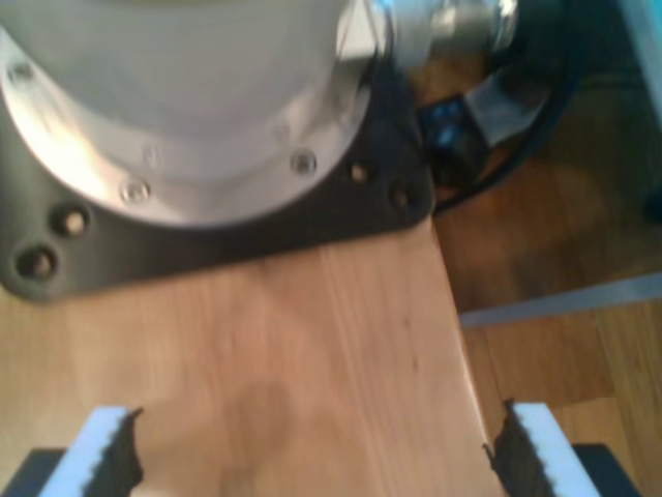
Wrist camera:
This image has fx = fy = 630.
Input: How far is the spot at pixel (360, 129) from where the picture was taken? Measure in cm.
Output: The z-distance from the camera to the spot at pixel (360, 129) is 20.5 cm.
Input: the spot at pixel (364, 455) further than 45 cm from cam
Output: no
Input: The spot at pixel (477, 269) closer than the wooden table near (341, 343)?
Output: no
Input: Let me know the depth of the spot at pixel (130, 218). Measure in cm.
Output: Measured from the camera, the spot at pixel (130, 218) is 19.2 cm away.
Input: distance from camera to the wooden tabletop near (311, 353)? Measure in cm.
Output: The wooden tabletop near (311, 353) has a depth from the camera of 21.2 cm.
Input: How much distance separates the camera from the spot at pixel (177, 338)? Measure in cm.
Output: Measured from the camera, the spot at pixel (177, 338) is 20.7 cm away.
